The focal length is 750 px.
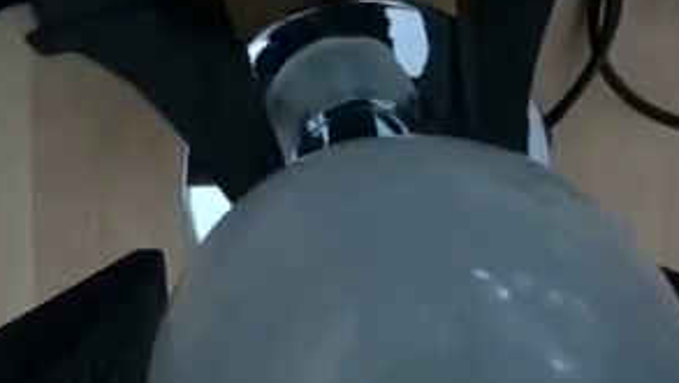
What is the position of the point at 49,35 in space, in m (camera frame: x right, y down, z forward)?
(-0.052, -0.028, 0.132)

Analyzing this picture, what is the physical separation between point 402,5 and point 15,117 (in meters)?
0.113

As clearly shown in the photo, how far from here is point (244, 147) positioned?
0.496 ft

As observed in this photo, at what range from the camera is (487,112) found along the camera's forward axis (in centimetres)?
15.1

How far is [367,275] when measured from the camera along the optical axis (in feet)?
0.240

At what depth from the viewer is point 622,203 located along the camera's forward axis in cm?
23.9

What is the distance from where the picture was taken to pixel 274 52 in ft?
0.579

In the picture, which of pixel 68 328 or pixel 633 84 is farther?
pixel 633 84

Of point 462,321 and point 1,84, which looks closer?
point 462,321

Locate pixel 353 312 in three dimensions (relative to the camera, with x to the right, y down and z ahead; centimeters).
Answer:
(0.1, 1.1, 7.2)

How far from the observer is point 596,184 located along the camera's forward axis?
23.6cm

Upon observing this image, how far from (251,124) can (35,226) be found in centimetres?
9.7

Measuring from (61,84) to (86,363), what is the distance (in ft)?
0.482

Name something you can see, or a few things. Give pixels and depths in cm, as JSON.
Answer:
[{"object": "white pear-shaped lightbulb", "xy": [425, 344], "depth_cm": 7.0}]

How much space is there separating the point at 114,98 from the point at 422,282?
15.9cm

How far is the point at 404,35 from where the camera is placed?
0.177 m

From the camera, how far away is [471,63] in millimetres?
148

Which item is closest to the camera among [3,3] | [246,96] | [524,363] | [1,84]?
[524,363]
